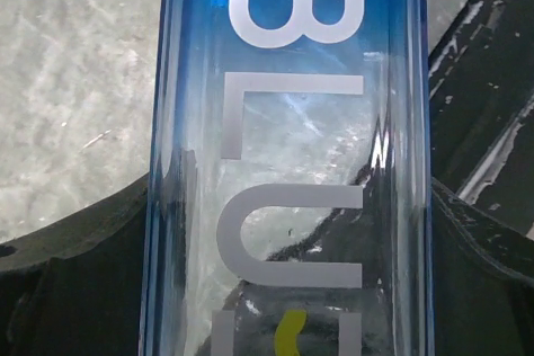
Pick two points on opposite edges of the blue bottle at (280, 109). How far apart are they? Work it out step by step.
Actual size ≈ 5.8 cm
Edge pixels: (156, 109), (425, 109)
Size in the image = 425 − 156 = 269 px
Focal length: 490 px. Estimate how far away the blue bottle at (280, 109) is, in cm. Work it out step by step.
Depth = focal length × actual size / size in the image = 490 × 5.8 / 269 = 10.6 cm
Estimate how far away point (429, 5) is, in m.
0.268
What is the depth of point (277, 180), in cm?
10.0
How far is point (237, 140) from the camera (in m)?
0.102
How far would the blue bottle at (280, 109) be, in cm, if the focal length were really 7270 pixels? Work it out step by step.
Depth = focal length × actual size / size in the image = 7270 × 5.8 / 269 = 156.8 cm
